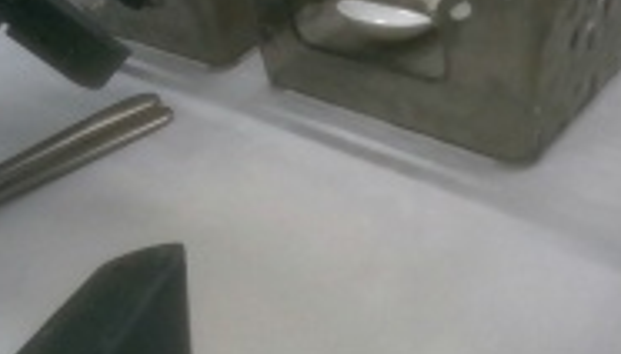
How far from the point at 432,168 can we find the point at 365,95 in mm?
49

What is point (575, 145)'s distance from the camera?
0.294m

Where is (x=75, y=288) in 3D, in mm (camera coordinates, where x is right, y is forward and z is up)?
(-90, 283, -44)

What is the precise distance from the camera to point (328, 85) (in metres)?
0.340

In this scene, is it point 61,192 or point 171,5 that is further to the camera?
point 171,5

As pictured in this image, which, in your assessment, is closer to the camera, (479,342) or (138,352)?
(138,352)

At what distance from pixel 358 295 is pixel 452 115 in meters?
0.089

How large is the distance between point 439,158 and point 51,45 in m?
0.157

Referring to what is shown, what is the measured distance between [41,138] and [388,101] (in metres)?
0.180

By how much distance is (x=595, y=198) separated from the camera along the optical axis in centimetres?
26.7

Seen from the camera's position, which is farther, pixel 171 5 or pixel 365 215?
pixel 171 5

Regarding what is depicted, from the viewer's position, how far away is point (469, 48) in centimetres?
26.9

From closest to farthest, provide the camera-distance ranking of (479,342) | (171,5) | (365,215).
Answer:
(479,342) < (365,215) < (171,5)

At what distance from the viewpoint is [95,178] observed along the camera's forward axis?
13.36 inches

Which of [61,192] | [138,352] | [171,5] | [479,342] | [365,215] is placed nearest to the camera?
[138,352]

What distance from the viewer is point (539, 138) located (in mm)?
283

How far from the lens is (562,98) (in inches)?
11.23

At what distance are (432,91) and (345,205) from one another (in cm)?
5.8

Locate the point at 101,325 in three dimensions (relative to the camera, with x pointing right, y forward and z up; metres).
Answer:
(-0.022, 0.078, -0.016)

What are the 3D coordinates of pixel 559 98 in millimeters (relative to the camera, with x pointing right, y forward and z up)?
(98, 284, 31)

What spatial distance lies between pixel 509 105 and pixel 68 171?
20.4 centimetres

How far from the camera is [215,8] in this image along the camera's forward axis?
14.89 inches

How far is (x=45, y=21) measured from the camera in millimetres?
276
